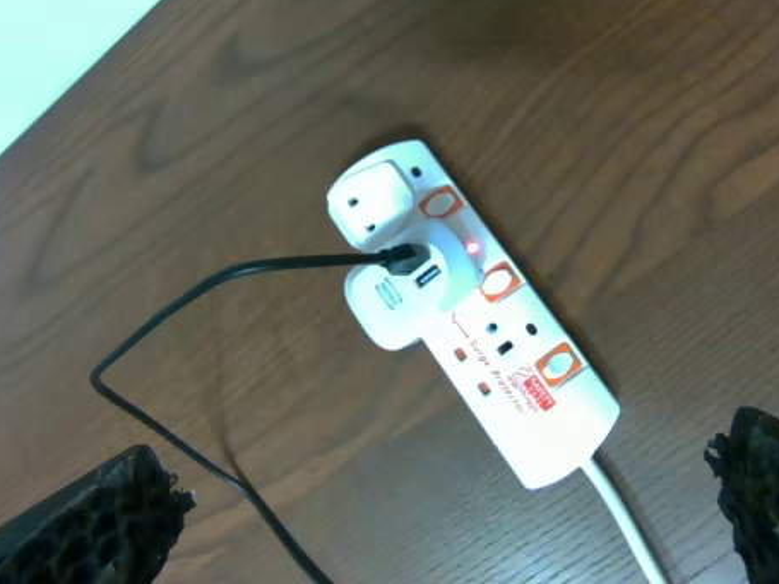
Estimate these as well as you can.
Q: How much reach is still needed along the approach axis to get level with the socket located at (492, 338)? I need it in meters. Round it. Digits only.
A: 0.19
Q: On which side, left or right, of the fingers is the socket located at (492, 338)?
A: right
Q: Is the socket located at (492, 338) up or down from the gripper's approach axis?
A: down
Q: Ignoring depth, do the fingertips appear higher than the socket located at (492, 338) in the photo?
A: no
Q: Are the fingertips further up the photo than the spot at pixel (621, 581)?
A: yes
